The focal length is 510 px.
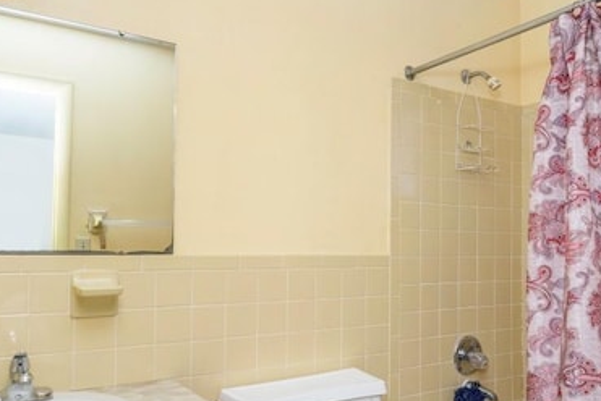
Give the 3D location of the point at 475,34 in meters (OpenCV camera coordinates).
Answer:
(0.77, -0.72, 2.29)

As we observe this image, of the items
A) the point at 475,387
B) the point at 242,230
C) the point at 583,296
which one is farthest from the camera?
the point at 475,387

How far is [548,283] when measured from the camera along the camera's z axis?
1.48 meters

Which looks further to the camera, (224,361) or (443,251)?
(443,251)

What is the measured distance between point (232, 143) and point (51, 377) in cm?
84

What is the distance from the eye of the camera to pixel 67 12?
1469mm

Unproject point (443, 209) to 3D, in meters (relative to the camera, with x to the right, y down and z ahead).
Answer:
(0.58, 0.04, 2.08)

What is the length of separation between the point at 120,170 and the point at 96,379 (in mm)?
578

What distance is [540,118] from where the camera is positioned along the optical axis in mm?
1561

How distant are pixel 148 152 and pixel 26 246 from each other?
1.33ft

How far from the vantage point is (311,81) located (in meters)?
1.82

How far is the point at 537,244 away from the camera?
4.95 ft

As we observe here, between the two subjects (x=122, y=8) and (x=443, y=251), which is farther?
(x=443, y=251)

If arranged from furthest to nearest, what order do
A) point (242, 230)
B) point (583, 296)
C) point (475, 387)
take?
point (475, 387), point (242, 230), point (583, 296)

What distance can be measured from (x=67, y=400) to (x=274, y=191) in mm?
845

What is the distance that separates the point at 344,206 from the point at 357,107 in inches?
14.5

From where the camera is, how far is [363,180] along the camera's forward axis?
1897 millimetres

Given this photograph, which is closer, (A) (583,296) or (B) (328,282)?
(A) (583,296)

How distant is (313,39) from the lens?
1845mm

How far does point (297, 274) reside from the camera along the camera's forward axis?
5.62 feet

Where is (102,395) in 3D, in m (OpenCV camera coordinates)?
(-0.51, 0.50, 1.31)

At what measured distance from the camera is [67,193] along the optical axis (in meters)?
1.42

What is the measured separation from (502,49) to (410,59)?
59 cm
